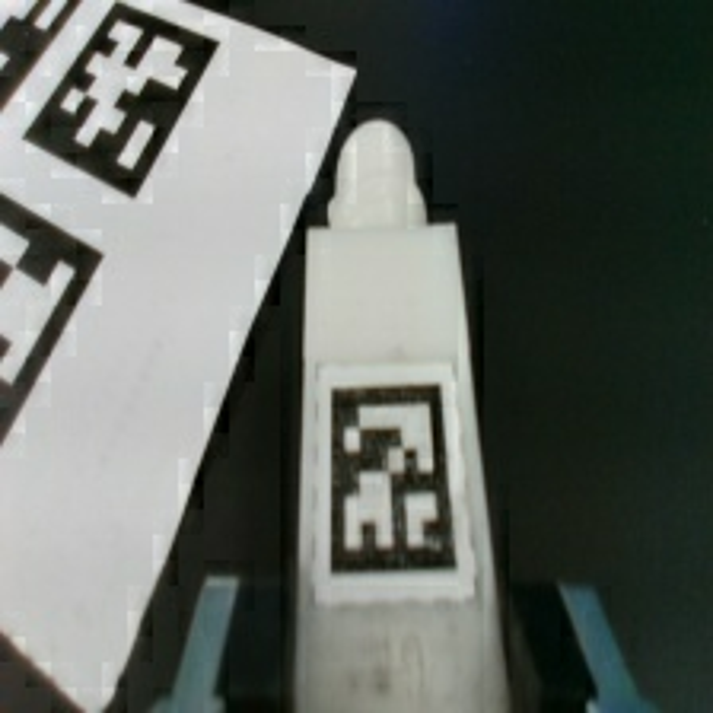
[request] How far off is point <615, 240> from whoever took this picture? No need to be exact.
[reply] approx. 14 cm
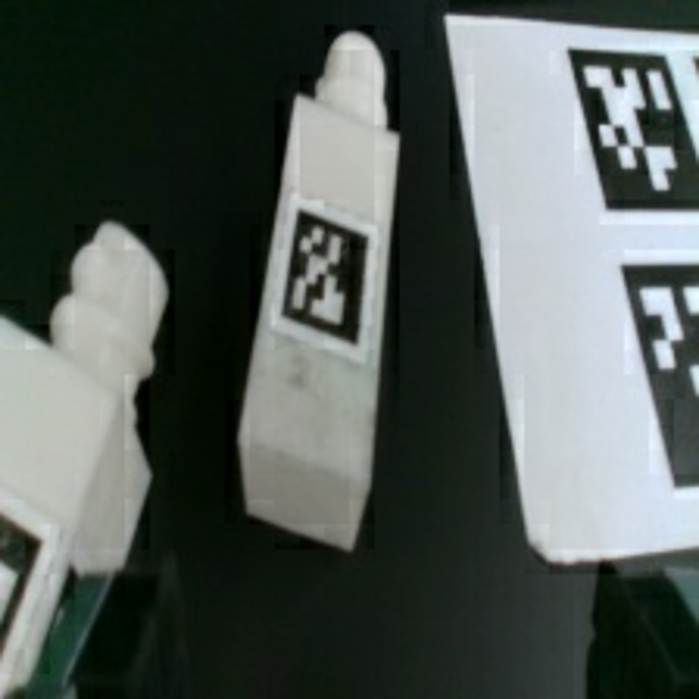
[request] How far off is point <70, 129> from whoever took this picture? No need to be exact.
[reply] approx. 17 cm
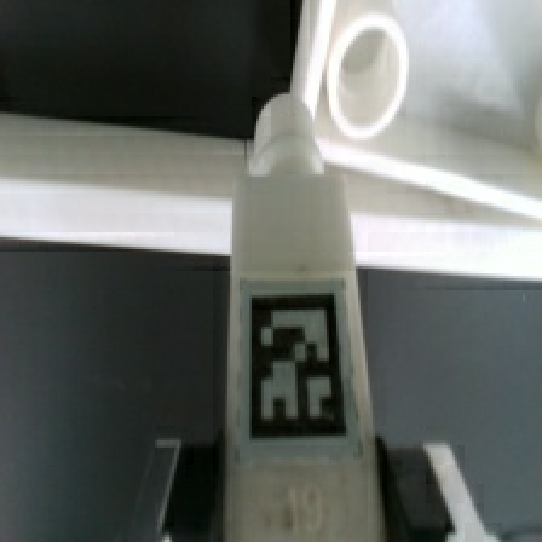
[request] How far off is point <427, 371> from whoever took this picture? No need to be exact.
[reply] approx. 29 cm
